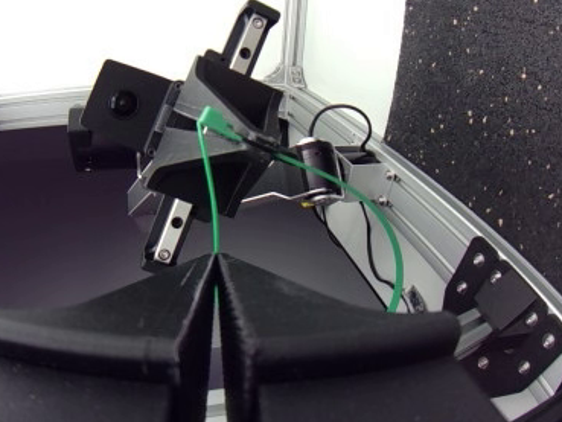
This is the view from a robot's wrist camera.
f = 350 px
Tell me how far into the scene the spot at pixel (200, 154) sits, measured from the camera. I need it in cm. ~12.4 cm.
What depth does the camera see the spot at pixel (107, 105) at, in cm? ~17.4 cm.
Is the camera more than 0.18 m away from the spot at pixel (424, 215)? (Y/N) Y.
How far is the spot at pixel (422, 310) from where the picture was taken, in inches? ~17.4 in.
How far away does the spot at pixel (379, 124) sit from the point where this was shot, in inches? ~20.6 in.
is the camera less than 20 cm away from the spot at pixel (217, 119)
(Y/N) Y.
